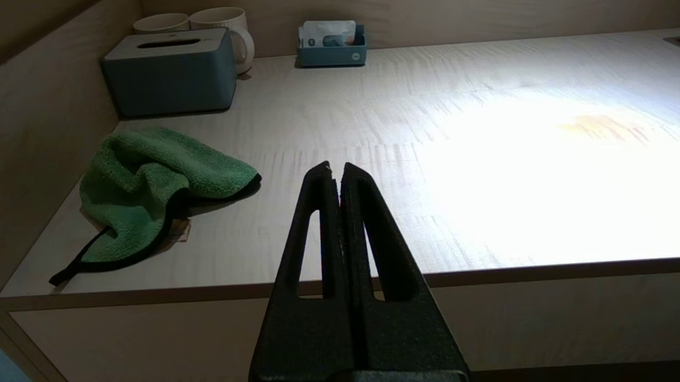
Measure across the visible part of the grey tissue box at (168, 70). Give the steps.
Physical size ≈ 12.2 cm
Opposite edges: (165, 33), (172, 113)
Size in pixels = √((172 - 165)² + (113 - 33)²) = 80 px
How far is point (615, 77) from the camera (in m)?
0.598
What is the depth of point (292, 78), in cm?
67.2
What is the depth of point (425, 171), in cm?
44.7
